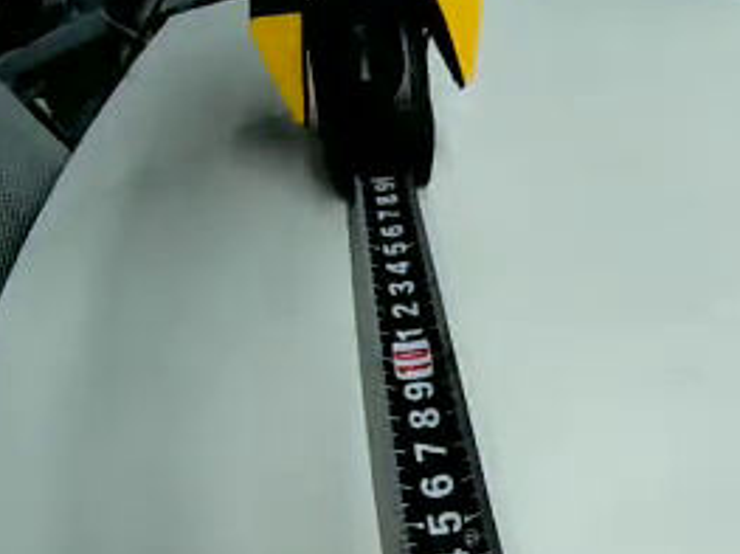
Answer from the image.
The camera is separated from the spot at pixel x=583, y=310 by 18.8 centimetres.
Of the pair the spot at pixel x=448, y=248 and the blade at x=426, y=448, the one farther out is the spot at pixel x=448, y=248.
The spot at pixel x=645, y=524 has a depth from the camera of 13.4 centimetres.
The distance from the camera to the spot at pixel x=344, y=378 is 18.2 centimetres.
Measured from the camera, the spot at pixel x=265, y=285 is 21.8 centimetres away.
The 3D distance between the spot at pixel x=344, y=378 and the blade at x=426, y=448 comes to 4.2 centimetres.
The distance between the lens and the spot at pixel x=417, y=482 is 14.3 centimetres.
